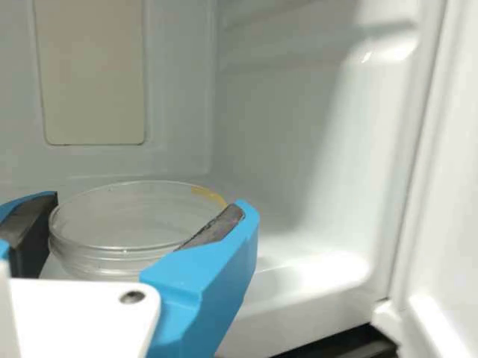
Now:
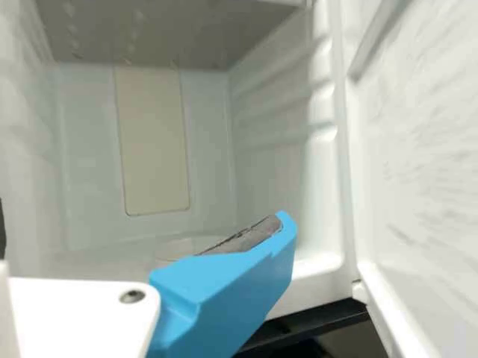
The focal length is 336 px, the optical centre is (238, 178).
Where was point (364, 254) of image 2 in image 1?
[403, 266]
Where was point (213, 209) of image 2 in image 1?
[178, 149]
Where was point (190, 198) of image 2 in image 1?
[147, 130]
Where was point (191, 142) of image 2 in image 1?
[155, 46]
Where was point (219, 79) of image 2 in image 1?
out of view
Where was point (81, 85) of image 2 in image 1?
out of view
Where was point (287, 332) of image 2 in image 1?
out of view
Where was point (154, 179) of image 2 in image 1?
[94, 95]
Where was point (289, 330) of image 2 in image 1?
out of view
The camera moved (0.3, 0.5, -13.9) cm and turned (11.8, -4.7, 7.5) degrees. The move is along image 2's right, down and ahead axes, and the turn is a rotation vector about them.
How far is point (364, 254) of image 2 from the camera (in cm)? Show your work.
In image 1: (403, 266)
Lens distortion: small
With the camera's turn undone = (403, 266) rotated by (-11.8, 4.7, -7.5) degrees = (469, 324)
Disparity in x = 469 - 364 = 105 px
Pixels from centre = 469 - 238 = 231 px
Depth = (focal length * move right - pixels from centre * move ahead) / disparity = (336 * 0.3 - 231 * (-13.9)) / 105 = (100.8 - (-3210.9)) / 105 = 3311.7 / 105 = 31.5 cm
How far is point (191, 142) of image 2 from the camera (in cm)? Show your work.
In image 1: (155, 46)
Lens distortion: small
With the camera's turn undone = (155, 46) rotated by (-11.8, 4.7, -7.5) degrees = (176, 131)
Disparity in x = 176 - 191 = -15 px
Pixels from centre = 176 - 238 = -62 px
Depth = (focal length * move right - pixels from centre * move ahead) / disparity = (336 * 0.3 - (-62) * (-13.9)) / (-15) = (100.8 - 861.8) / (-15) = -761 / (-15) = 50.7 cm
